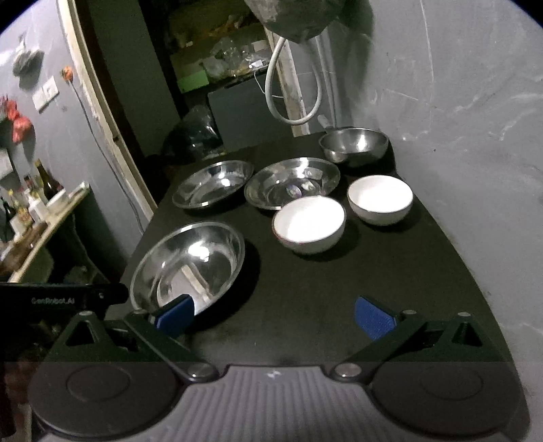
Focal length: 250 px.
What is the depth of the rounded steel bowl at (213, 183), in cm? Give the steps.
Actual span ≈ 16.6 cm
Edges: (173, 203), (251, 164)
Apparent span = √((251 − 173)² + (203 − 164)²) = 87 px
Depth = focal length × actual span / apparent span = 250 × 16.6 / 87 = 47.7 cm
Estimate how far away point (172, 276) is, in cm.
31.6
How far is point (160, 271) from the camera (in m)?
0.326
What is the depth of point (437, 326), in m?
0.073
